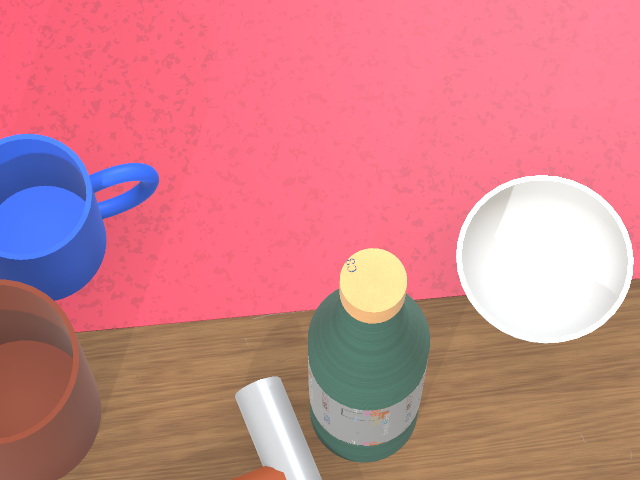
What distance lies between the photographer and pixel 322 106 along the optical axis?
115.4 cm

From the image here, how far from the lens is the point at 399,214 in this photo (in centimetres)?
113.1

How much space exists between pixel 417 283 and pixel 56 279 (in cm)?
20.3

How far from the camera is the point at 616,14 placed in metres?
1.173

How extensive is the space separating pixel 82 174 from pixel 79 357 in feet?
0.375

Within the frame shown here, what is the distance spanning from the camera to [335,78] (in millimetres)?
1160

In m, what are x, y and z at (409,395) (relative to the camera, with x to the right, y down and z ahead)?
(0.044, 0.077, 0.979)

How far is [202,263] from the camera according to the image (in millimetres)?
1122

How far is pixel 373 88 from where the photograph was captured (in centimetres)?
115.7

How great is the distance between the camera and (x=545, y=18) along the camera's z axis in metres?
1.172

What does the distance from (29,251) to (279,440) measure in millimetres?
185

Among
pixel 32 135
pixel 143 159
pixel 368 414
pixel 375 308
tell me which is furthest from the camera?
pixel 143 159

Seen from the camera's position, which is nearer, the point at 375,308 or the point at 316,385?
the point at 375,308

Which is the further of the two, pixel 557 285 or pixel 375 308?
pixel 557 285

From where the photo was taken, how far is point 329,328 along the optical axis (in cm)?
93.6

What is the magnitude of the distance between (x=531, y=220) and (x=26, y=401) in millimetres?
302

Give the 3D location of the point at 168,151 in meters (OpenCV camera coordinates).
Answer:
(-0.088, -0.051, 1.145)
